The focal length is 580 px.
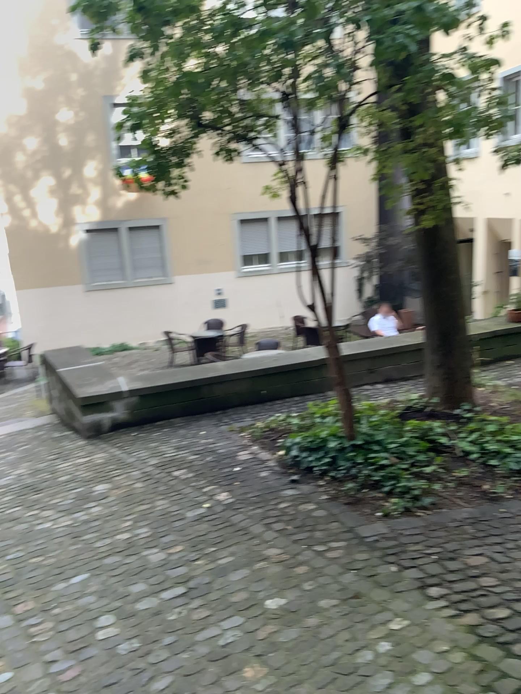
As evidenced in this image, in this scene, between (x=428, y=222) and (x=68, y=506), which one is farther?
(x=428, y=222)

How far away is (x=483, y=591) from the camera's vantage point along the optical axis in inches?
97.6

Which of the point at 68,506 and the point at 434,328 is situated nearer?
the point at 68,506

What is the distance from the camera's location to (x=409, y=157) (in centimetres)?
391

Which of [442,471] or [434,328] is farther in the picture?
[434,328]

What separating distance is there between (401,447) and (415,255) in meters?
1.59

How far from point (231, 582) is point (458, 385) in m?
2.86

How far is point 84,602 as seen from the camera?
8.63 feet

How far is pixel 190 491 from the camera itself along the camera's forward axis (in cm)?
385

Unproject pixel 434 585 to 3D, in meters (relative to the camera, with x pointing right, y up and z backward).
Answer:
(0.76, -1.08, -2.54)

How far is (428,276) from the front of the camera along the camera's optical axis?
4609 millimetres

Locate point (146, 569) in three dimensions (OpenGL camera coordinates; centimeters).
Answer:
(-56, -114, -287)

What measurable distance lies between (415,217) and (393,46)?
202 cm

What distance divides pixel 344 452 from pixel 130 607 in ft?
6.22

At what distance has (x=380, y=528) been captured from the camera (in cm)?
311

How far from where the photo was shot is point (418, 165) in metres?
4.02

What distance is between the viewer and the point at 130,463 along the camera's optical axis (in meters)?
4.52

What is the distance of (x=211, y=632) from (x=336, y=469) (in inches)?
68.4

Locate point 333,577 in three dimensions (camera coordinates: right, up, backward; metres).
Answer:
(0.34, -1.09, -2.66)

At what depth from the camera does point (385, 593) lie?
249 centimetres

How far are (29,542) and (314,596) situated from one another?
174cm
